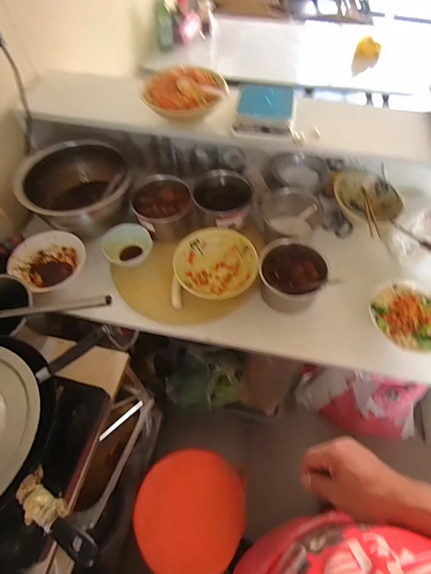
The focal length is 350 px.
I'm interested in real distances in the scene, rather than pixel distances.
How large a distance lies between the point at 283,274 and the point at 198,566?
0.683 metres

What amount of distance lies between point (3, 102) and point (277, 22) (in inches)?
64.91

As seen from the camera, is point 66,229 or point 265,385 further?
point 265,385

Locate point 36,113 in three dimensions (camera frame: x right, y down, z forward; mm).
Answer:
(-440, -427, 844)

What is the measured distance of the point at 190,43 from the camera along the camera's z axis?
1439mm

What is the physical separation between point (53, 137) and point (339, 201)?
2.558ft

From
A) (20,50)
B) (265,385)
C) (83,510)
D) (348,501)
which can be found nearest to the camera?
(348,501)

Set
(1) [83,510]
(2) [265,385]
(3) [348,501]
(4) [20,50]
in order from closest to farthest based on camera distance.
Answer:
(3) [348,501], (1) [83,510], (4) [20,50], (2) [265,385]

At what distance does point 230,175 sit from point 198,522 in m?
0.830

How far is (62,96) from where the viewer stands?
0.878 m

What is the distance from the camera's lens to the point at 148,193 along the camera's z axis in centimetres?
87.0

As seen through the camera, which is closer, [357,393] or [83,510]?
[83,510]

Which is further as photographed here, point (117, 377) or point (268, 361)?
point (268, 361)

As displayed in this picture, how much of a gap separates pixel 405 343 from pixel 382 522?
41.5 centimetres

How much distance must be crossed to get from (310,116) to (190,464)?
1009 millimetres

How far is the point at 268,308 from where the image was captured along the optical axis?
2.735 feet

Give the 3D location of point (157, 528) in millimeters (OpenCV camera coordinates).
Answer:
(-132, 549, 812)

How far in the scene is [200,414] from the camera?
1173 mm

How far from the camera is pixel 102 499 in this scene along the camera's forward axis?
71.0 cm

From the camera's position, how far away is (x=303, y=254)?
31.33 inches

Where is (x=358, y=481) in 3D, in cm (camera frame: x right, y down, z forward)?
(16.1, 21.9, 39.4)

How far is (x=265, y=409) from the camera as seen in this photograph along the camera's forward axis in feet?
3.498

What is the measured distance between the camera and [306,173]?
3.041 ft
